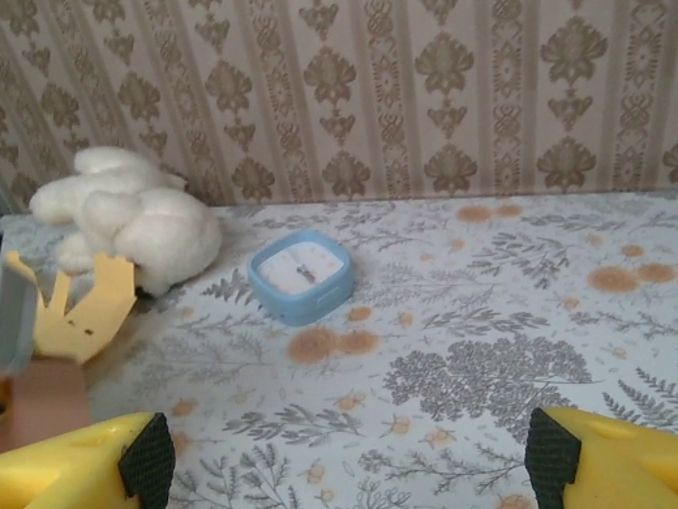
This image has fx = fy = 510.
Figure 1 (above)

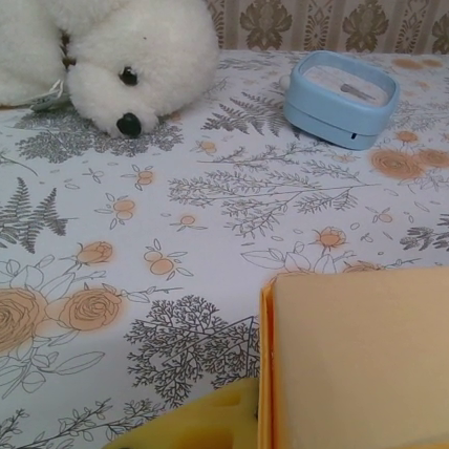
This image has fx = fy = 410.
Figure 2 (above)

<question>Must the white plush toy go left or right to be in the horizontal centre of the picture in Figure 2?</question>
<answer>Right.</answer>
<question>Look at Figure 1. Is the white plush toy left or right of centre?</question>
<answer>Left.</answer>
